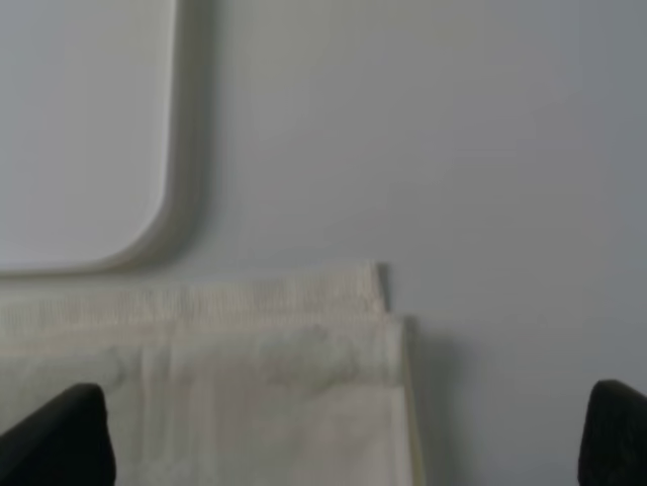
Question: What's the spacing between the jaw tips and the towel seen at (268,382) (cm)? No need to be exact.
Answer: Approx. 13 centimeters

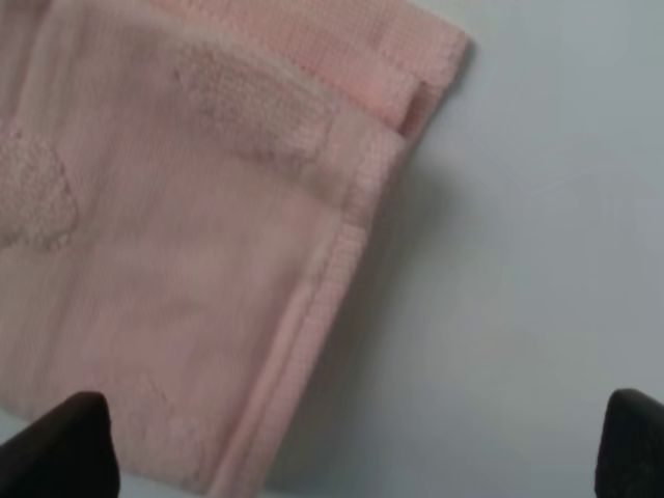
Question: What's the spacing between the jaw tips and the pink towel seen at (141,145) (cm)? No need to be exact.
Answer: Approx. 8 centimeters

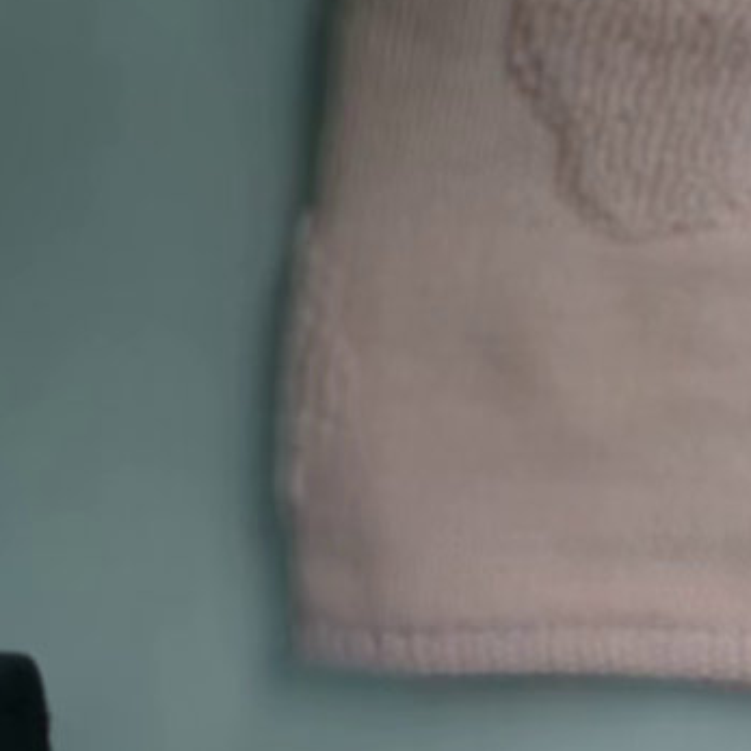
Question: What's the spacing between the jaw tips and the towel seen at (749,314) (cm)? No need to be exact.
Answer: Approx. 6 centimeters

